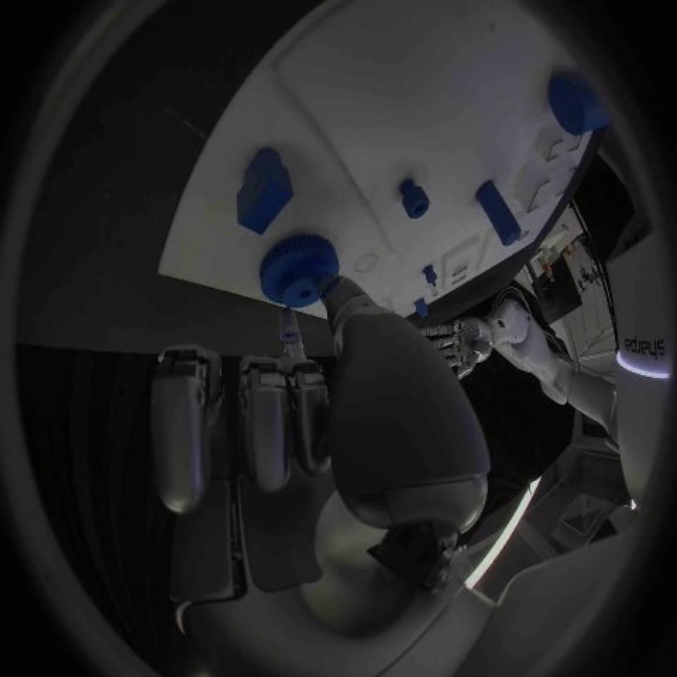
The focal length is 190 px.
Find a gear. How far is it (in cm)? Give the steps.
Location: (298, 267)
Opposite edges: (275, 300), (320, 237)
Span in pixels = √((320 - 275)² + (300 - 237)²) = 77 px
True span ≈ 5.2 cm
Distance = focal length · true span / span in pixels = 190 · 5.2 / 77 = 12.8 cm
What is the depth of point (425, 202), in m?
0.08
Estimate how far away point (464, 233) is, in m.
0.17
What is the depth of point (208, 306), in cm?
15.0
